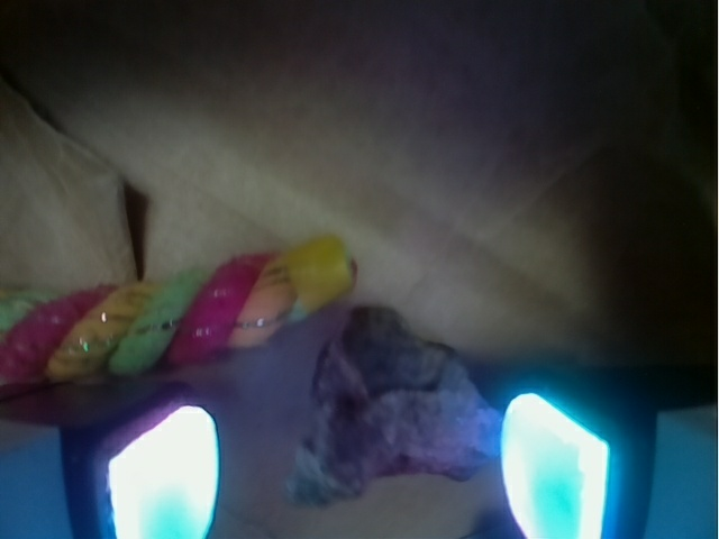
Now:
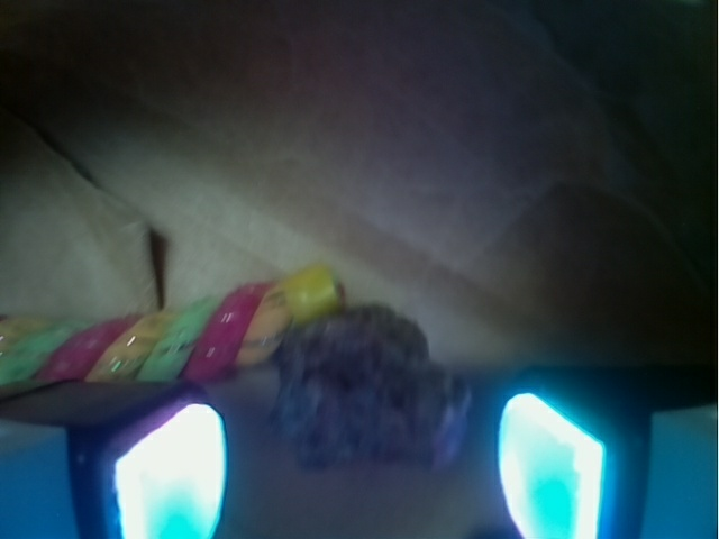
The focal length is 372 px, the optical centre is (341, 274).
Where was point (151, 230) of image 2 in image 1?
[126, 186]
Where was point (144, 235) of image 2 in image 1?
[118, 191]
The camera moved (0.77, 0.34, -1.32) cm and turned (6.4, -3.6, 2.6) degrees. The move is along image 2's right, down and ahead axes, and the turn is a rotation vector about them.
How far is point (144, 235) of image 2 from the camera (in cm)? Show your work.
Same point in image 1: (118, 191)
Lens distortion: too large to triangulate
Depth by eye ≈ 9.0 cm
